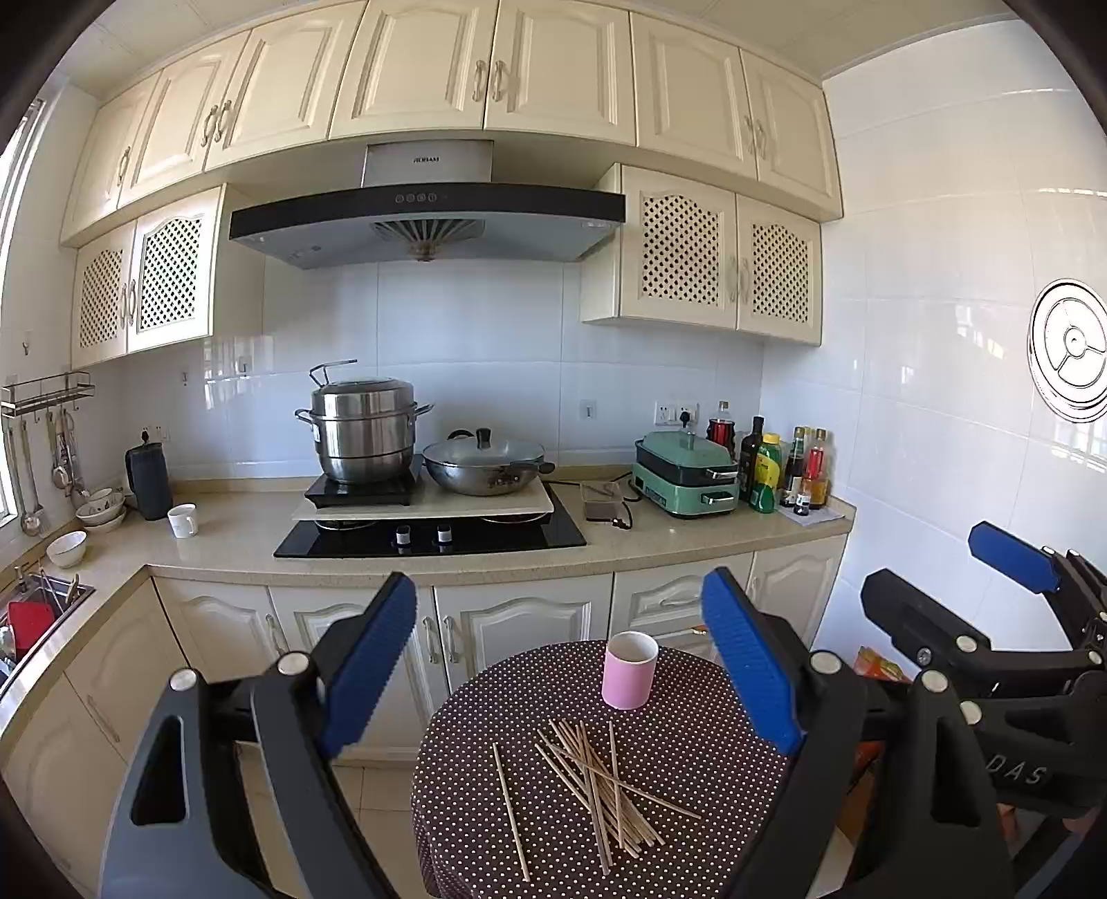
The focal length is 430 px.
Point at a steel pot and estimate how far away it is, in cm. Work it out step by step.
Location: (474, 466)
Edges: (427, 467), (543, 456)
Span in pixels = √((543 - 427)² + (467 - 456)²) = 117 px
Real span ≈ 29.3 cm
Distance from the camera = focal length × real span / span in pixels = 430 × 29.3 / 117 = 107.7 cm
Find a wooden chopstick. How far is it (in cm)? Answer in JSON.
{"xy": [493, 741], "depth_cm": 52.8}
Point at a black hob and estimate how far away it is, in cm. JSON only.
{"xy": [555, 532], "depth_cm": 105.0}
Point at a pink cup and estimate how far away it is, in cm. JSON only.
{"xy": [632, 666], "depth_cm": 57.2}
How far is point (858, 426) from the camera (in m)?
1.08
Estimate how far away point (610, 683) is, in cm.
60.2
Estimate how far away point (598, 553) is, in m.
0.96
